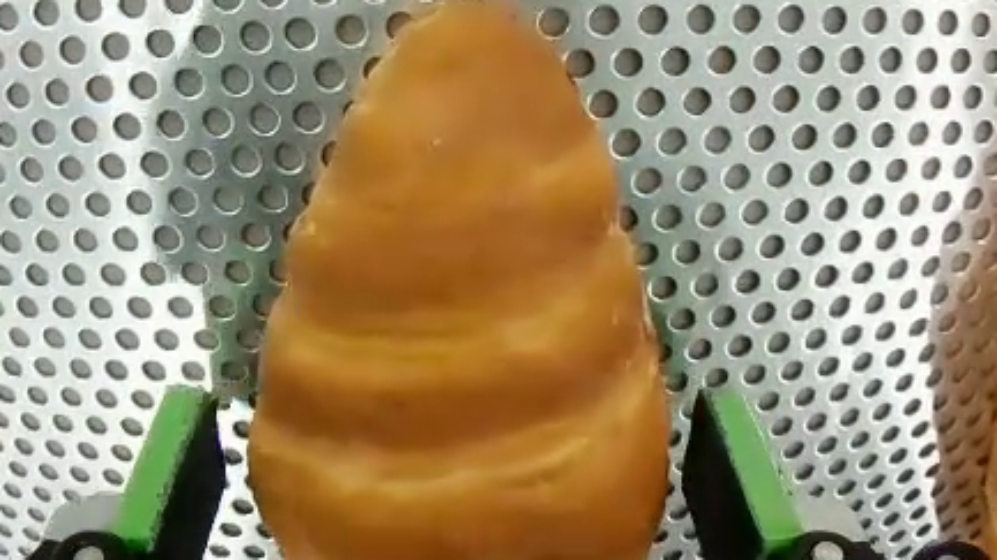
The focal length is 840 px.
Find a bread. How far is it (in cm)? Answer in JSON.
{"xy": [459, 443], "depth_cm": 11.1}
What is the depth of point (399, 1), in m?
0.131
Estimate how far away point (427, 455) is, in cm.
11.1
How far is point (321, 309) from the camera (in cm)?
11.8
